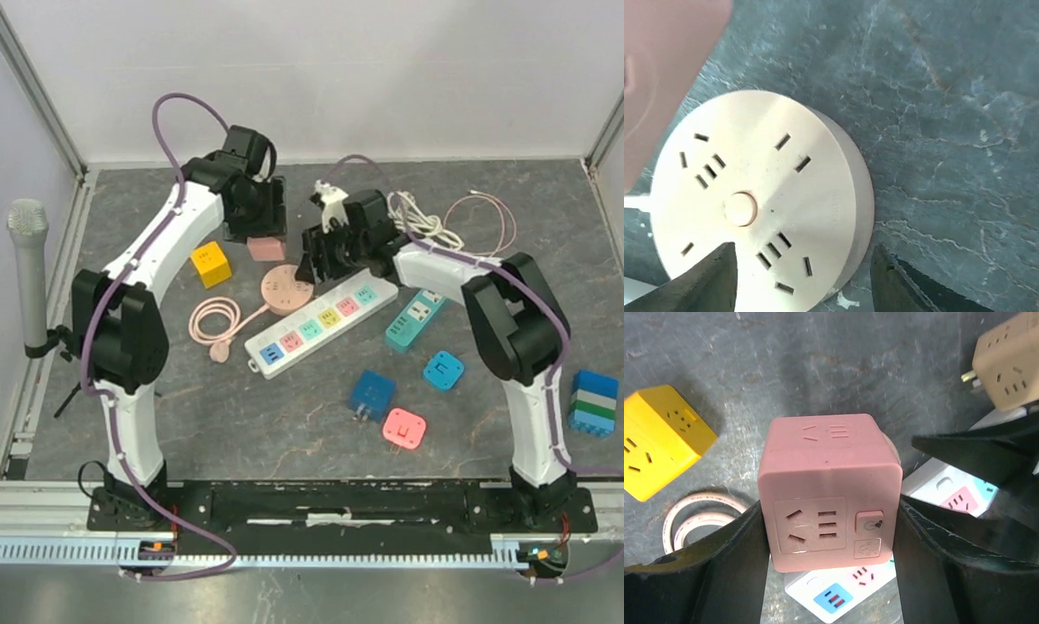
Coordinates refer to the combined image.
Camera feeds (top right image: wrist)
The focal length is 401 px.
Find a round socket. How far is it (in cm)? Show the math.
Position in the image: (761, 204)
Edges: (668, 275), (769, 92)
Apparent size = √((769 - 668)² + (275 - 92)²) = 209 px
True size ≈ 9.4 cm
Distance from the camera = focal length · true size / apparent size = 401 · 9.4 / 209 = 18.0 cm
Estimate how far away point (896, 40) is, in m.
0.17
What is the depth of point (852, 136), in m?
0.18
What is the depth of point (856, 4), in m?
0.18
